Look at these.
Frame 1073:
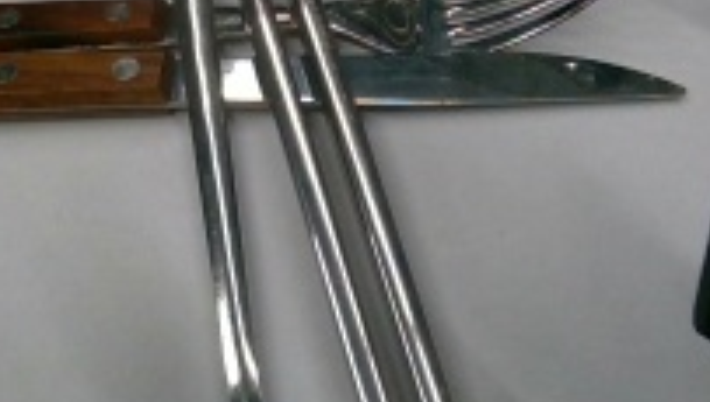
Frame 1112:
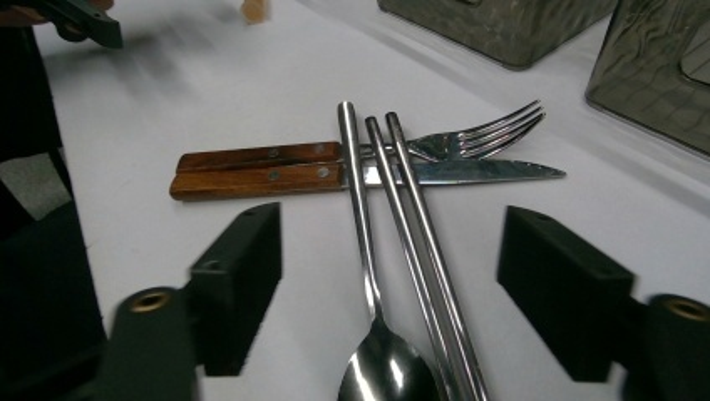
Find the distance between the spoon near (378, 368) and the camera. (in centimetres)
It's about 12.6 cm away.
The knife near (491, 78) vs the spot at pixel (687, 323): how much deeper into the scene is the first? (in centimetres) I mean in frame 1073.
by 2.5 cm
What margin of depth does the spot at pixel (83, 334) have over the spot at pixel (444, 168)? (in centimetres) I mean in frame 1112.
Roughly 5.0 cm.
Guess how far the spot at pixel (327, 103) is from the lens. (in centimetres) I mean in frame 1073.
15.7 cm from the camera.
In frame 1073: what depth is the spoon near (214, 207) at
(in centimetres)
Roughly 14.6 cm.
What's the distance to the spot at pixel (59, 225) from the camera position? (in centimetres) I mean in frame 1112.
About 29.9 cm from the camera.
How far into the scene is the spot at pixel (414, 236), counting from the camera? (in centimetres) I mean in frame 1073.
Estimated at 14.8 cm.
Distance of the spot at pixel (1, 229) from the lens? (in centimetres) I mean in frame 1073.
14.5 cm from the camera.
